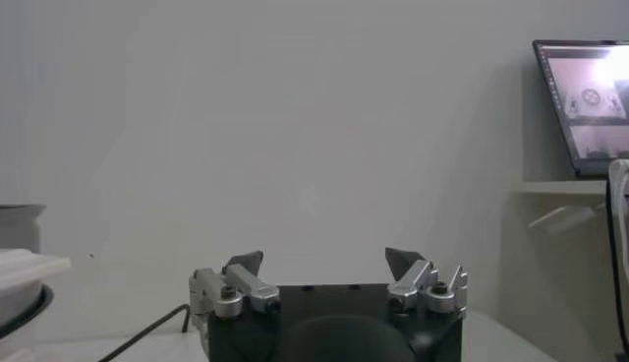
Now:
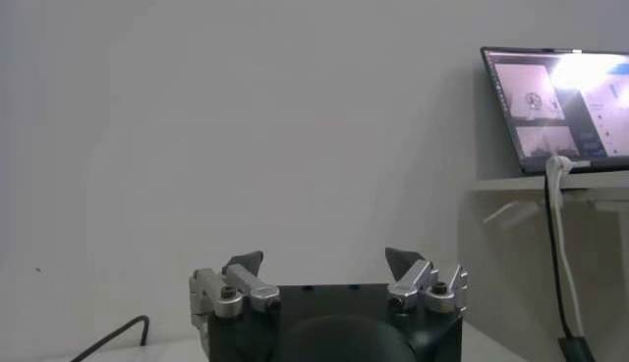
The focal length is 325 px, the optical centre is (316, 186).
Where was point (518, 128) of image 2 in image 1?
[573, 127]
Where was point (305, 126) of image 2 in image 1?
[345, 123]
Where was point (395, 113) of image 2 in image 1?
[438, 111]
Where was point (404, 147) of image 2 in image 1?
[446, 145]
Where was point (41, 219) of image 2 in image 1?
[96, 210]
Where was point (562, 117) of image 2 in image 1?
[623, 116]
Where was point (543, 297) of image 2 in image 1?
[593, 308]
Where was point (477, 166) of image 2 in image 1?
[523, 167]
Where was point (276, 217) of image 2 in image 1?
[315, 214]
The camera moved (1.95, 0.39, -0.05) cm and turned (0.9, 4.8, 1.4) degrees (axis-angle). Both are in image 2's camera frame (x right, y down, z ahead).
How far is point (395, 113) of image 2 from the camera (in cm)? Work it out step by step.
Match in image 1: (438, 111)
Lens distortion: small
With the camera's turn undone = (438, 111) rotated by (-0.9, -4.8, -1.4) degrees = (406, 116)
Disparity in x = 406 - 395 = 11 px
Pixels from centre = 406 - 316 = 90 px
Depth = (focal length · move right - pixels from centre · move ahead) / disparity = (325 · 1.95 - 90 · (-0.05)) / 11 = (633.75 - (-4.5)) / 11 = 638.25 / 11 = 58.0 cm
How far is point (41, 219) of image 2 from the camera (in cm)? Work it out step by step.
Match in image 1: (96, 210)
Lens distortion: small
With the camera's turn undone = (96, 210) rotated by (-0.9, -4.8, -1.4) degrees = (54, 223)
Disparity in x = 54 - 41 = 13 px
Pixels from centre = 54 - 316 = -262 px
Depth = (focal length · move right - pixels from centre · move ahead) / disparity = (325 · 1.95 - (-262) · (-0.05)) / 13 = (633.75 - 13.1) / 13 = 620.65 / 13 = 47.7 cm
